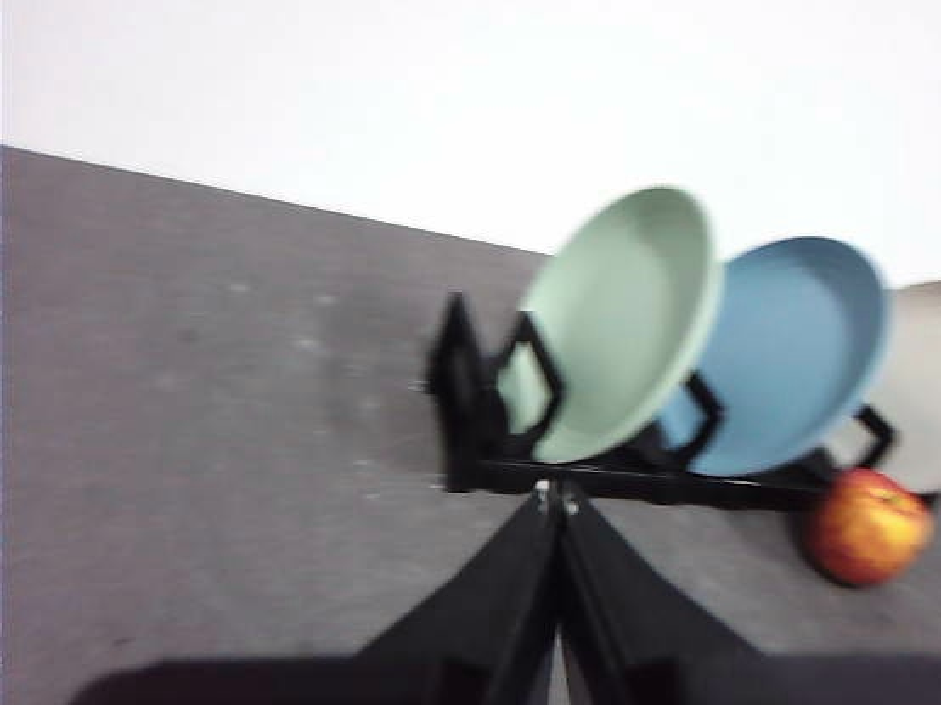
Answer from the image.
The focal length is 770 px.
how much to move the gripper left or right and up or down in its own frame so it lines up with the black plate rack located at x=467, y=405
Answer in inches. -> 2.1 to the left / 4.7 down
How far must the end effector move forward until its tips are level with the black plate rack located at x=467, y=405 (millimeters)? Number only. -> 315
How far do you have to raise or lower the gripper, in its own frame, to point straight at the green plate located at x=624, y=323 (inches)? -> 3.7 down
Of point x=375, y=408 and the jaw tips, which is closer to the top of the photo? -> point x=375, y=408
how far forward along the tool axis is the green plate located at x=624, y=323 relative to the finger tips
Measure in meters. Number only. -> 0.391
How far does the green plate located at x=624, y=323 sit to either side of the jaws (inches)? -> 1.8 to the right
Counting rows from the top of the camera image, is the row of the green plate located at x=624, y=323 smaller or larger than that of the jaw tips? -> smaller
